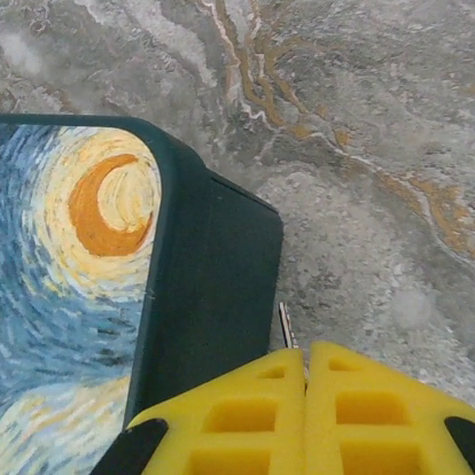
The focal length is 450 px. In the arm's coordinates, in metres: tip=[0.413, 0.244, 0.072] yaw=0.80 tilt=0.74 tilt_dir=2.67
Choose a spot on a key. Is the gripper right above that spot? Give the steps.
Key: at (287, 326)
Spot straight below the gripper: (345, 349)
Offset right in the picture ≈ -0.019 m
Offset up in the picture ≈ 0.008 m
Picture right, in the arm's axes = (cos(yaw), sin(yaw)) = (cos(0.80), sin(0.80)) = (0.697, 0.717)
Picture up, in the arm's axes = (-sin(yaw), cos(yaw)) = (-0.717, 0.697)
Move = offset right × picture right + offset up × picture up = -0.019 × (0.697, 0.717) + 0.008 × (-0.717, 0.697) = (-0.019, -0.008) m
Target = tip + move = (0.413, 0.244) + (-0.019, -0.008) = (0.394, 0.236) m
Length of the move = √((-0.019)² + (-0.008)²) = 0.021 m
Lined up (within 0.02 m)? 0.021 ≥ 0.02, so no
